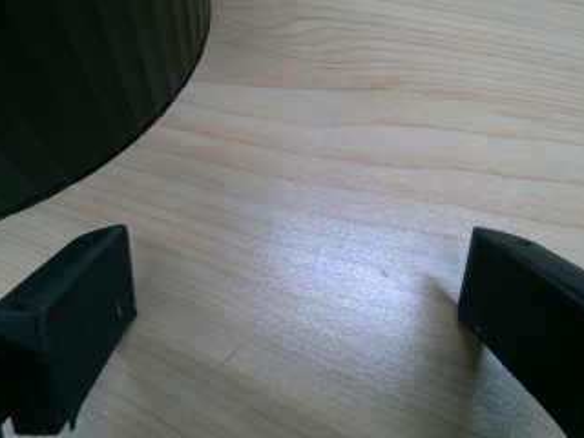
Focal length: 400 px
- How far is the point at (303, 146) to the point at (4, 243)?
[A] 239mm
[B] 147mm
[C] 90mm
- [C]
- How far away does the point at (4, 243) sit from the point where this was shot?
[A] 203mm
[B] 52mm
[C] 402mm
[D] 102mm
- [D]
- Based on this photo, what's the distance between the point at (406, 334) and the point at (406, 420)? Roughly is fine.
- 19mm
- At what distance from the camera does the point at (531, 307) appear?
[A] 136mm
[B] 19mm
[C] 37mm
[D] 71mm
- [D]
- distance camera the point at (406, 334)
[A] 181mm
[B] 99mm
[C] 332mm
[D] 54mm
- [B]
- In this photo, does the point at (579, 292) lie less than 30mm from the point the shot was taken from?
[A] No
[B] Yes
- [A]
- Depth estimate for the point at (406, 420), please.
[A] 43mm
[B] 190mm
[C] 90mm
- [C]
